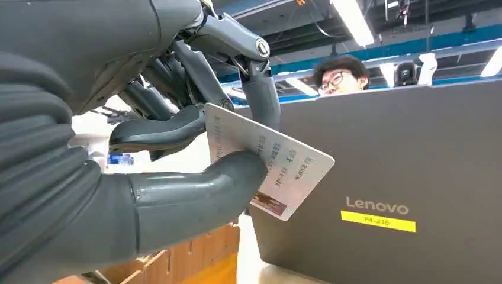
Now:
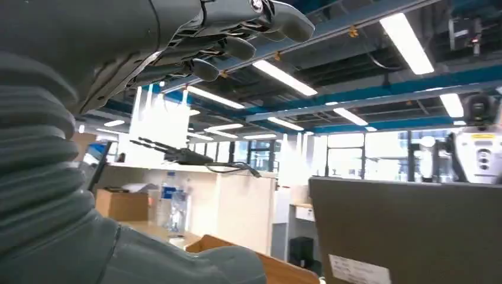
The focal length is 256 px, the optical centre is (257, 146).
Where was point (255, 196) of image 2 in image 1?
[197, 150]
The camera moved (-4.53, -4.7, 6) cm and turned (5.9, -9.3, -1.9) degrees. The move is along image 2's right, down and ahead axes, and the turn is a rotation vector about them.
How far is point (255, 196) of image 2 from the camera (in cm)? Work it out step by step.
Match in image 1: (197, 150)
Lens distortion: small
Without the rotation = (197, 150) rotated by (-5.9, 9.3, 1.9) degrees = (239, 175)
Shift in y = 175 - 196 = -21 px
Pixels from centre = 175 - 146 = 29 px
Depth = (focal length · move down - pixels from centre · move ahead) / shift = (256 · (-4.7) - 29 · 6) / (-21) = (-1203.2 - 174) / (-21) = -1377.2 / (-21) = 65.6 cm
